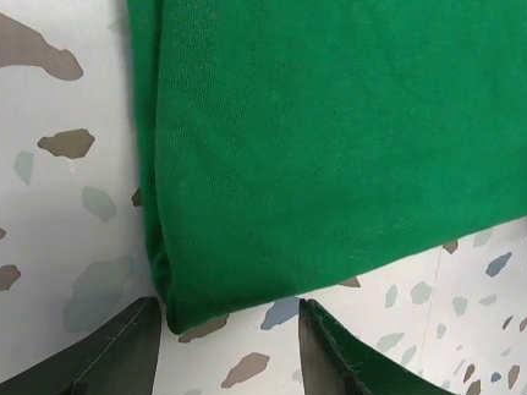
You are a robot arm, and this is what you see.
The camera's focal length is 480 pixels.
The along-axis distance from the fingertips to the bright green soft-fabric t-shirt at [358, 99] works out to 0.049 meters.
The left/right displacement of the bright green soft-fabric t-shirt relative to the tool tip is 0.042 meters to the right.
